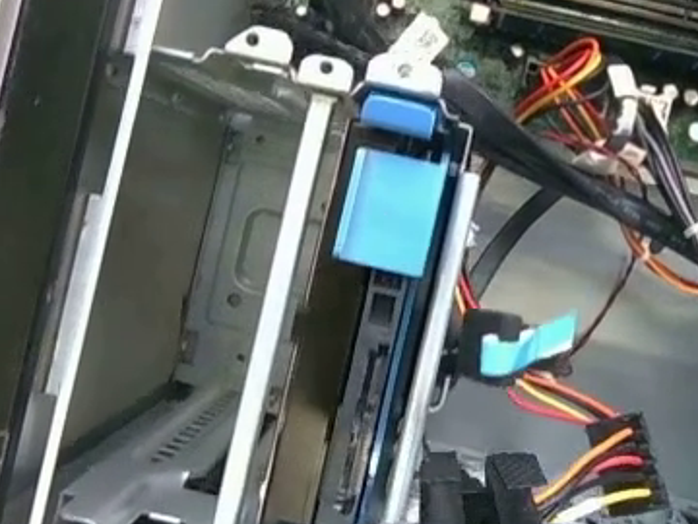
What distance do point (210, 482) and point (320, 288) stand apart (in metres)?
0.08

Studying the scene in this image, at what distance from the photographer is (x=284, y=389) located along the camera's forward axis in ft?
0.62

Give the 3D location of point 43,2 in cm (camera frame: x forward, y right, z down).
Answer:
(16.5, -6.4, -5.5)

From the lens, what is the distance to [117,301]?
0.25 m

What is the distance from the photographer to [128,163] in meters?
0.24

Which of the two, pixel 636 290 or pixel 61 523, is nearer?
pixel 61 523

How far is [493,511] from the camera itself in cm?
14.3

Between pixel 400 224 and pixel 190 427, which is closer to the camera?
pixel 400 224

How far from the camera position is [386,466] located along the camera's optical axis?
7.58 inches

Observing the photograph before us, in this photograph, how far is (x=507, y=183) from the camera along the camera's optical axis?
0.33 metres

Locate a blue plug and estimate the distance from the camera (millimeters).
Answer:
(518, 346), 146 millimeters

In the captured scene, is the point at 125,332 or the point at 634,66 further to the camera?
the point at 634,66

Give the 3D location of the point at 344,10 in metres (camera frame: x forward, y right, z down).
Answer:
(0.258, -0.002, -0.086)

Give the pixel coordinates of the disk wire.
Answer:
(598, 466)

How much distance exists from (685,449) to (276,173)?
8.42 inches

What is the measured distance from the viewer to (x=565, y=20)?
0.960ft

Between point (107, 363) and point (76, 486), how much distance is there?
4.9cm

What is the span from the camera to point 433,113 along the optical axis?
0.17 metres
